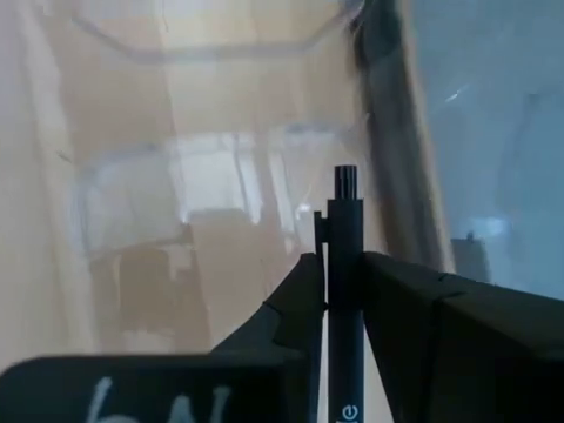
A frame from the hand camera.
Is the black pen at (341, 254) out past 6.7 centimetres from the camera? Yes.
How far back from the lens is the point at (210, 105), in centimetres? 19.4 centimetres.
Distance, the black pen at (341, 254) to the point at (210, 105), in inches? 4.9 inches.
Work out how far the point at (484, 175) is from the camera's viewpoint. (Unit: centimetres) 21.1 centimetres.
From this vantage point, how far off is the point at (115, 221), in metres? 0.184 metres.
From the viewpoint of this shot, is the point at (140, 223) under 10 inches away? Yes.
